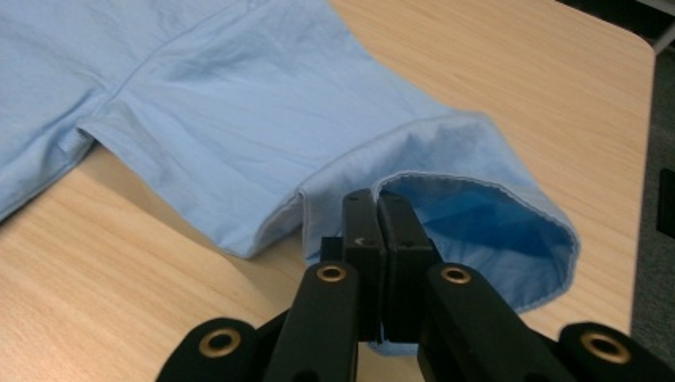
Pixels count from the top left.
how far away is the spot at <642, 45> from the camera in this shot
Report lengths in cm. The spot at <642, 45> sits about 29.9 cm away.
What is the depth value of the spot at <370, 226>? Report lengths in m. Close to 0.085 m.
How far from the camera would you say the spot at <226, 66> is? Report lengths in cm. 21.0 cm, roughly.
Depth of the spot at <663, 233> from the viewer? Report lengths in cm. Its depth is about 108.2 cm.
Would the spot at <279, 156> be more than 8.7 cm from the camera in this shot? yes
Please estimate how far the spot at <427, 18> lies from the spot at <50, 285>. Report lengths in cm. Roughly 29.0 cm in a straight line.
